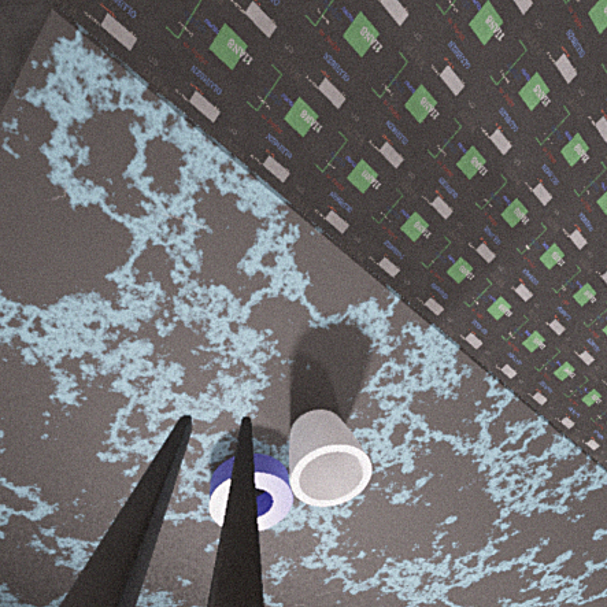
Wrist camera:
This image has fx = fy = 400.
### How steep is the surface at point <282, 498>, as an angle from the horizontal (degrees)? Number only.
1

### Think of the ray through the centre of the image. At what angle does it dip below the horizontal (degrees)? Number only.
65

